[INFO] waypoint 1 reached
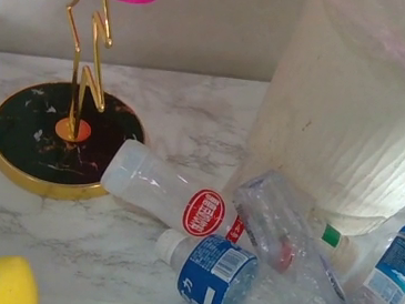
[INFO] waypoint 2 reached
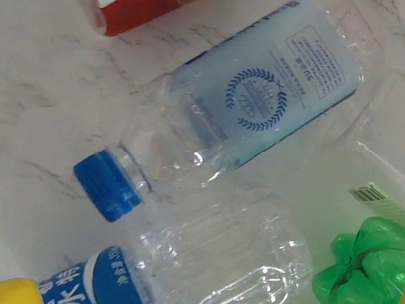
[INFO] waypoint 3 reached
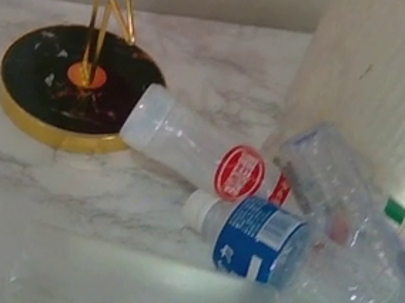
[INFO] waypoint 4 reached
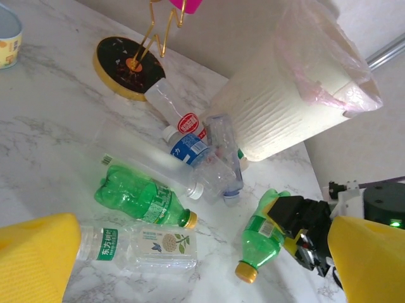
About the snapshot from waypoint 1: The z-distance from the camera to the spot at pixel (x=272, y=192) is 16 inches.
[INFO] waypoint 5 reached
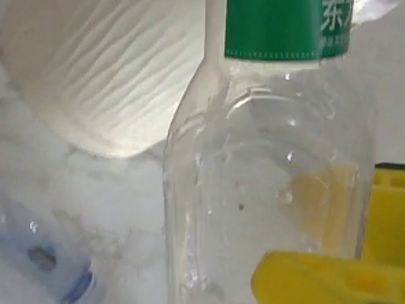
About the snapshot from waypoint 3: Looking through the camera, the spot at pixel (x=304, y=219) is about 17 inches away.
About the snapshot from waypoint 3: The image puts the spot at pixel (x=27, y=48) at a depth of 20 inches.
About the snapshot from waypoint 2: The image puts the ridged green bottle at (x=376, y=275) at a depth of 7 inches.
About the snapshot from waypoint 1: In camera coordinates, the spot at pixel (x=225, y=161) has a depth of 21 inches.
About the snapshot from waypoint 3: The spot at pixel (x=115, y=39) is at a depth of 22 inches.
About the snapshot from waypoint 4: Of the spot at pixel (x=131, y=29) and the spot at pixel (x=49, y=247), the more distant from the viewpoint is the spot at pixel (x=131, y=29).
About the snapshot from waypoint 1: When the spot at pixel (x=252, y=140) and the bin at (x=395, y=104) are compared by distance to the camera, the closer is the bin at (x=395, y=104).
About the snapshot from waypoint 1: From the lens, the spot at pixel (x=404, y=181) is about 17 inches away.
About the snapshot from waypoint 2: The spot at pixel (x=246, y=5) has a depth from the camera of 10 inches.
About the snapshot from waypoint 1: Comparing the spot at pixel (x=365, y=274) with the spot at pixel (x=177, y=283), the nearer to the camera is the spot at pixel (x=177, y=283).
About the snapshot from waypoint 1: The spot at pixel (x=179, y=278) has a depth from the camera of 15 inches.
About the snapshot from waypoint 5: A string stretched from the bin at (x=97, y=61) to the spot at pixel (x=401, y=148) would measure 19 inches.
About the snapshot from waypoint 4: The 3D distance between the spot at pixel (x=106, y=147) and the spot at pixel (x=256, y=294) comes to 15 inches.
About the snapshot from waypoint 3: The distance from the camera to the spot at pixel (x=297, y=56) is 27 inches.
